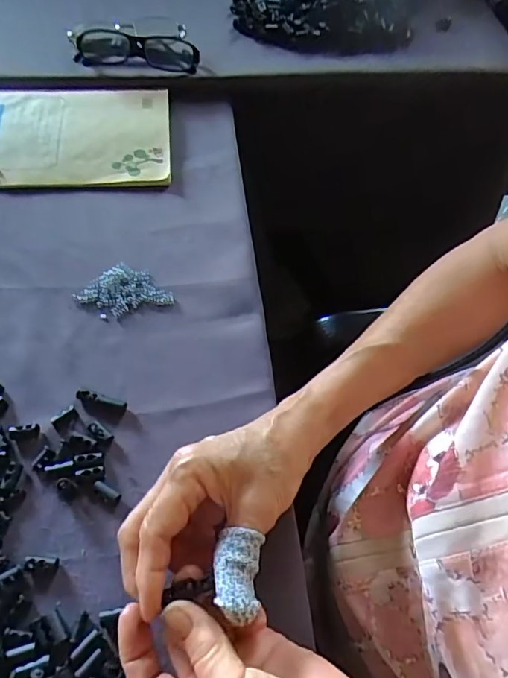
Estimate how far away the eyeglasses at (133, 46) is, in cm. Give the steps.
Edge pixels: (69, 39), (199, 51)
Real span ≈ 14.2 cm
Span in the image = √((199 - 69)² + (51 - 39)²) = 131 px
Focal length ≈ 490 px
Distance = focal length · real span / span in the image = 490 · 14.2 / 131 = 53.1 cm
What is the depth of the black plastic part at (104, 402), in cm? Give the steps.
Edge pixels: (75, 394), (127, 406)
Real span ≈ 3.8 cm
Span in the image = √((127 - 75)² + (406 - 394)²) = 53 px
Distance = focal length · real span / span in the image = 490 · 3.8 / 53 = 35.1 cm
